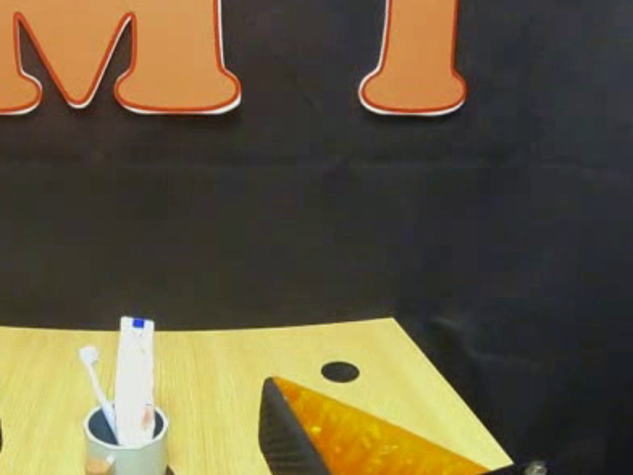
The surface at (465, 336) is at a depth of 90 centimeters.
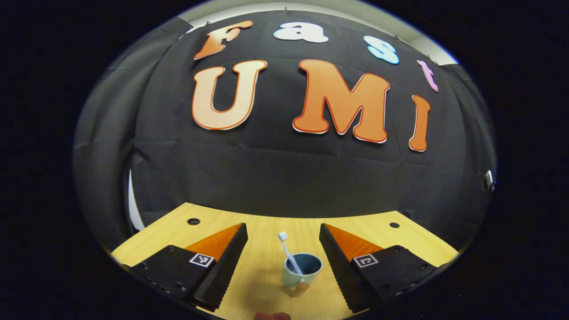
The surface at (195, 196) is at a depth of 53 centimeters.
